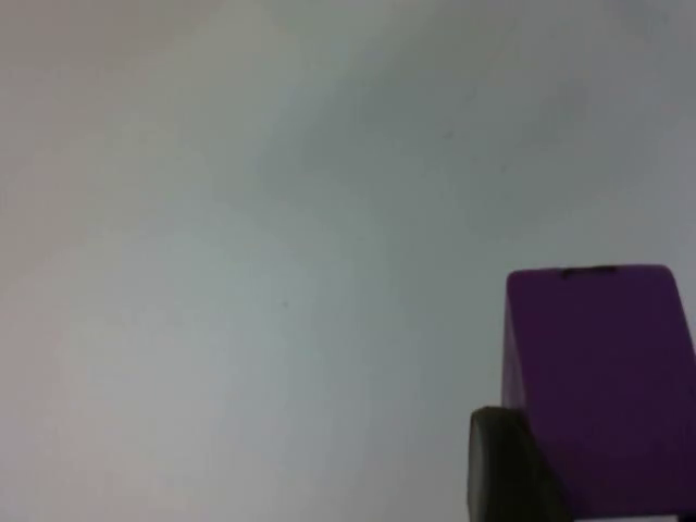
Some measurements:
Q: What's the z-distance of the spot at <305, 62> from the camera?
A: approx. 29.0 cm
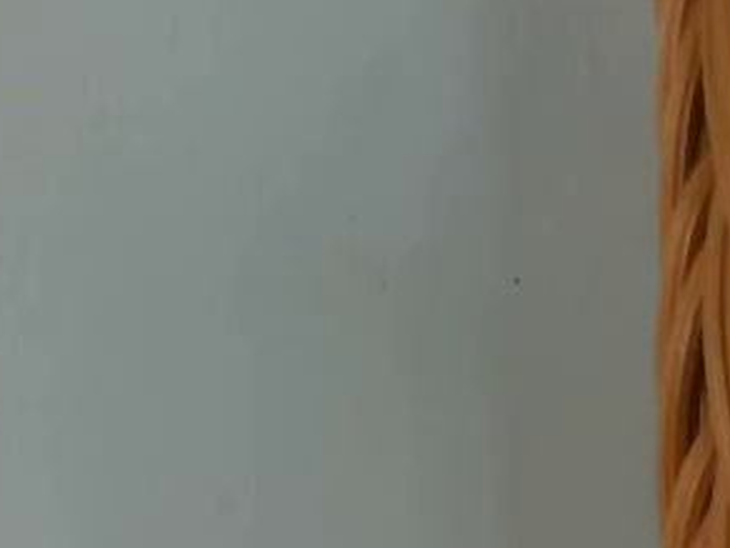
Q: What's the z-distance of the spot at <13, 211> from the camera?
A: approx. 29.9 cm
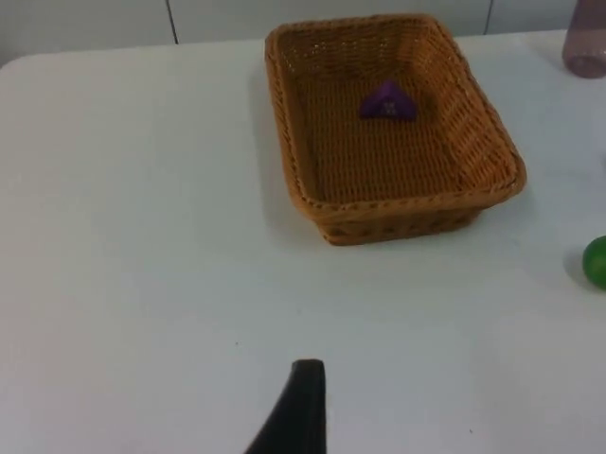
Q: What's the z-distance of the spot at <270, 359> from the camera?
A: approx. 45.5 cm
